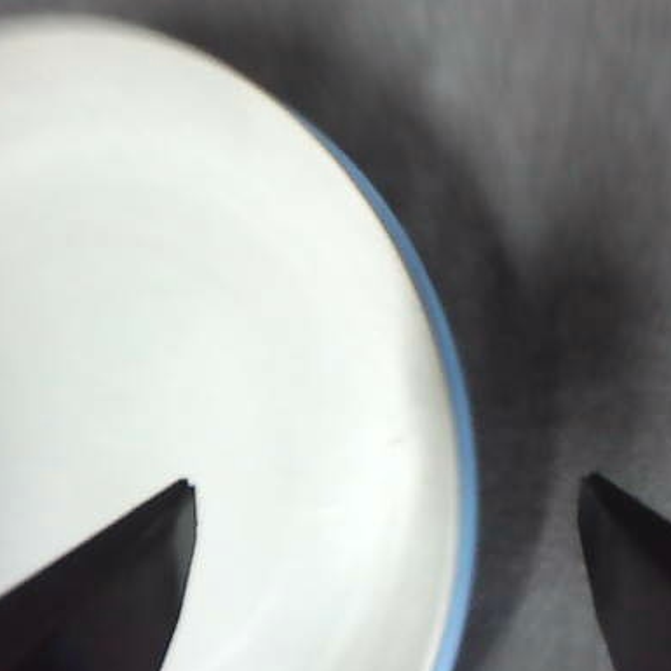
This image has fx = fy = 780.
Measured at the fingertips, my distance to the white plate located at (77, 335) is 12.3 cm.
